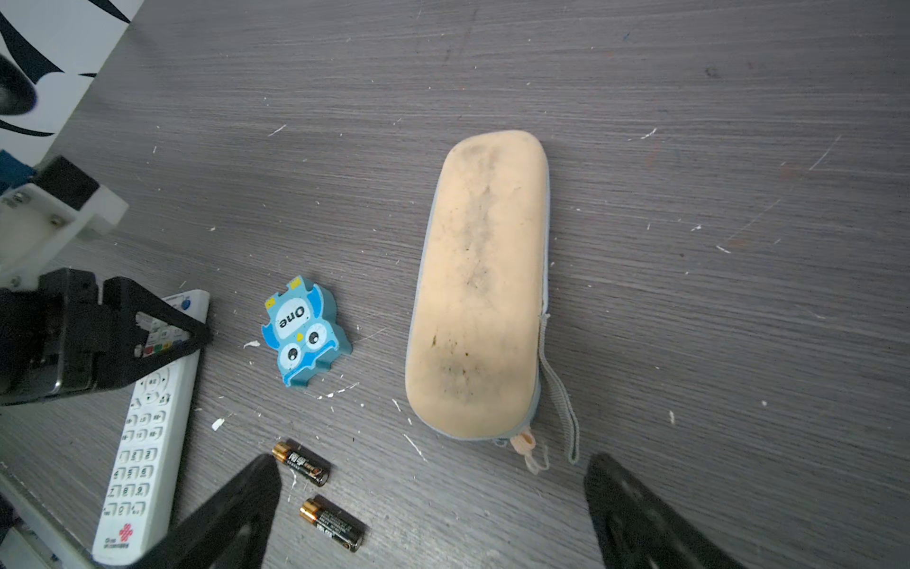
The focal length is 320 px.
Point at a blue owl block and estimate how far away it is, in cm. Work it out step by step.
Pixel: (301, 333)
Opposite edges: (286, 291), (322, 370)
Apparent span = √((322 - 286)² + (370 - 291)²) = 87 px
Real span ≈ 6.4 cm
Depth = focal length × real span / apparent span = 320 × 6.4 / 87 = 23.5 cm
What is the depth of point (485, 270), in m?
0.176
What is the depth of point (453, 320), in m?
0.173
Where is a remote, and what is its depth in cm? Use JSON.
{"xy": [134, 522], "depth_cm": 22.0}
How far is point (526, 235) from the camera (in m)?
0.176
